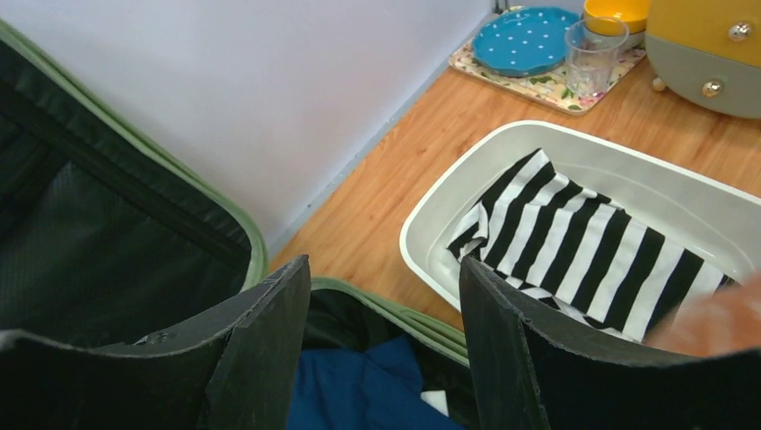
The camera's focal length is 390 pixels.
Along the tool axis, the blue garment near (357, 389) sits beyond the tool tip by 3cm.
To be in line with the blue garment near (357, 389), the fingertips should slide 3cm left.
